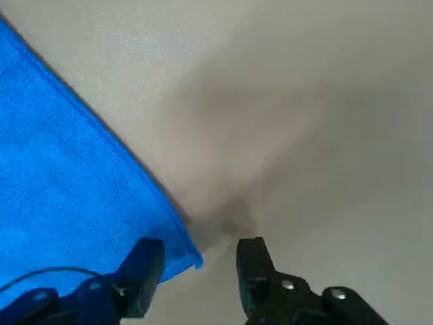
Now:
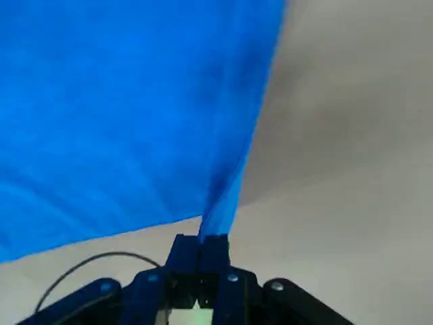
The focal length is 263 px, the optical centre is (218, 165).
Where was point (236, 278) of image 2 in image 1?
on the gripper
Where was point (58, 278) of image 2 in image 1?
out of view
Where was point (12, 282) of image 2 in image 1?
out of view
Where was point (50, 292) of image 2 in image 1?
out of view
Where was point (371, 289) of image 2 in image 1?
out of view
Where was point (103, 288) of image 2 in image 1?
on the gripper
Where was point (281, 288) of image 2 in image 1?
on the gripper
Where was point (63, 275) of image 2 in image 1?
out of view
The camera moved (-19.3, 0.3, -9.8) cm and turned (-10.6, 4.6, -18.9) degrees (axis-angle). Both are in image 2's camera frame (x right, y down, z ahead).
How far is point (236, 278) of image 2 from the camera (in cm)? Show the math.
In image 1: it moves with the camera, so can't triangulate
Depth ~ 9.8 cm
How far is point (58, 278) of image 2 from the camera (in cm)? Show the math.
In image 1: out of view, so can't triangulate
Depth ~ 40.5 cm
